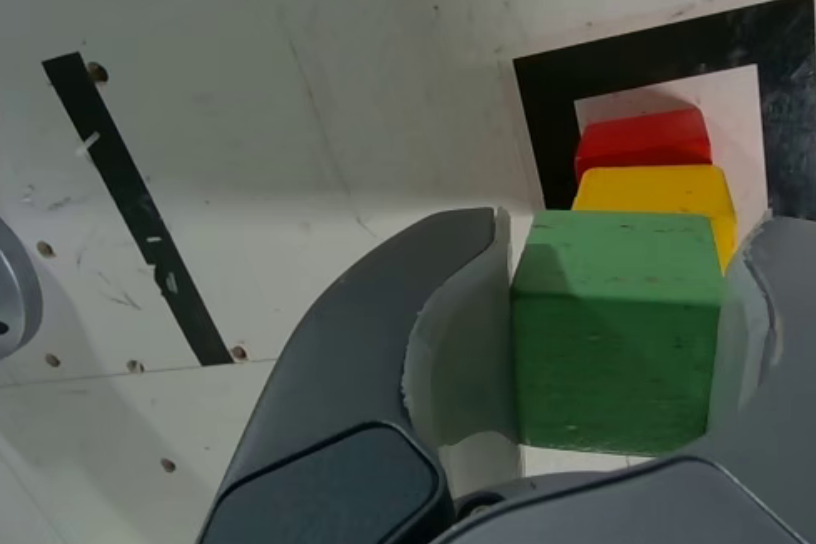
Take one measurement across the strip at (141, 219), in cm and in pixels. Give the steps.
True size ≈ 14.9 cm
Opposite edges: (60, 58), (215, 364)
Apparent size = √((215 - 60)² + (364 - 58)²) = 343 px
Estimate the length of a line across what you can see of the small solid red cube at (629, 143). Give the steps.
True size ≈ 3.9 cm
Opposite edges: (578, 149), (707, 134)
Apparent size = √((707 - 578)² + (149 - 134)²) = 130 px
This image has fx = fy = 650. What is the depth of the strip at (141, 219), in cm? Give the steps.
Depth = focal length · true size / apparent size = 650 · 14.9 / 343 = 28.2 cm
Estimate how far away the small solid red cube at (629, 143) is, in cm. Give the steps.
Depth = focal length · true size / apparent size = 650 · 3.9 / 130 = 19.5 cm
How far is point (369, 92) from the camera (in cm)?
24.2
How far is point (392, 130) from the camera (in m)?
0.247
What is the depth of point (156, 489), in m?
0.376
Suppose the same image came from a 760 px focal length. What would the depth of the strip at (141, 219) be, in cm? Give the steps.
Depth = focal length · true size / apparent size = 760 · 14.9 / 343 = 33.0 cm
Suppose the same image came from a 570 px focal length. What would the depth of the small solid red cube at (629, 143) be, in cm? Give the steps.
Depth = focal length · true size / apparent size = 570 · 3.9 / 130 = 17.1 cm
